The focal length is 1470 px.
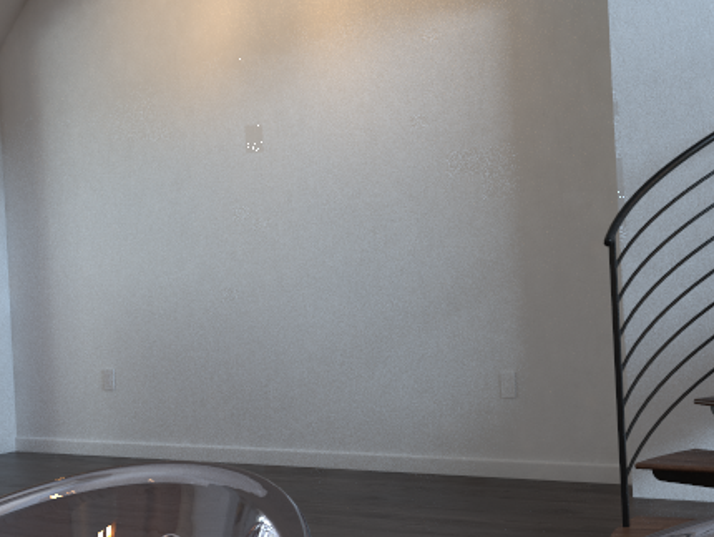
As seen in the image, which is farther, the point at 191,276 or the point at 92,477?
the point at 191,276

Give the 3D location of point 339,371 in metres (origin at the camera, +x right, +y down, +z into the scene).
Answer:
(-0.09, 0.56, 8.02)

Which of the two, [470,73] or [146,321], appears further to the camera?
[146,321]

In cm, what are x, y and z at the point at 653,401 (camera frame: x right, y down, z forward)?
(132, 60, 651)

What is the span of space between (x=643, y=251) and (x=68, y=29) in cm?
432

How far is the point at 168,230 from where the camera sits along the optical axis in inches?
346

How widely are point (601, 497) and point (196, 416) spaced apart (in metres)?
2.91

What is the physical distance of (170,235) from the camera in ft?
28.8

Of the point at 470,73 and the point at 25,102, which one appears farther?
the point at 25,102

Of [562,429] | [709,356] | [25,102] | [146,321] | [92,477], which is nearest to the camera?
[92,477]

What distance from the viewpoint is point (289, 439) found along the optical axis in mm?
8258

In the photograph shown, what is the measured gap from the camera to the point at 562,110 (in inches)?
279

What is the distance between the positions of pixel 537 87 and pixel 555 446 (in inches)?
69.5

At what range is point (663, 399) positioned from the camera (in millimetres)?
6477

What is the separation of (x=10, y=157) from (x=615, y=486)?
469 cm

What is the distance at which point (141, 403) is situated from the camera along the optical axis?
8.98 meters

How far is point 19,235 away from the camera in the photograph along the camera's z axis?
378 inches

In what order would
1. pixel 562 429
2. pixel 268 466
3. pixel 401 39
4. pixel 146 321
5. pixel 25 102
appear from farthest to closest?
pixel 25 102, pixel 146 321, pixel 268 466, pixel 401 39, pixel 562 429

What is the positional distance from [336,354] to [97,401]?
6.32 feet

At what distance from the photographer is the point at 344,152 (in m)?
7.93

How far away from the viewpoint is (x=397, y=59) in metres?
7.69

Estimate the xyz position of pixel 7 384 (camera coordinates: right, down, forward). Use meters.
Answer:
(-2.21, 0.74, 9.65)

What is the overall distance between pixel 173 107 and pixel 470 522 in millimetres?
3532
